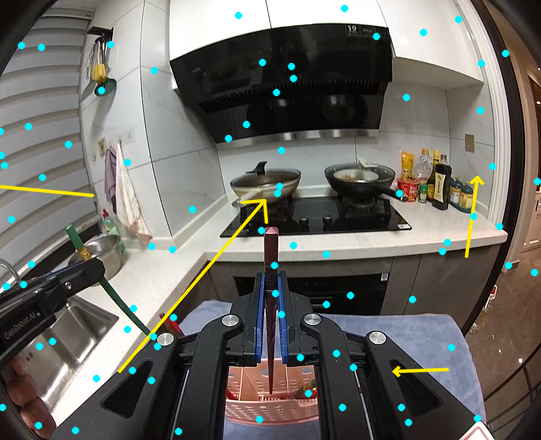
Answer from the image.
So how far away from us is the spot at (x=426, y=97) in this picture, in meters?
0.793
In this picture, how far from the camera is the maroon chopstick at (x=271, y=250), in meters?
0.106
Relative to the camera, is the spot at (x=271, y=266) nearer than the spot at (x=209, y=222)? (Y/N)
Y
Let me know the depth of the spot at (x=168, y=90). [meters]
0.681
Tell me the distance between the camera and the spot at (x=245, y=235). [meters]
0.823
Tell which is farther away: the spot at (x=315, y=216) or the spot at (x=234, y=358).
spot at (x=315, y=216)
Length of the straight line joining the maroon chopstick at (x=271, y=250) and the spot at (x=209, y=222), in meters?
0.950
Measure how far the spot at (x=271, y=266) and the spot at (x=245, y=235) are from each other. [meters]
0.718
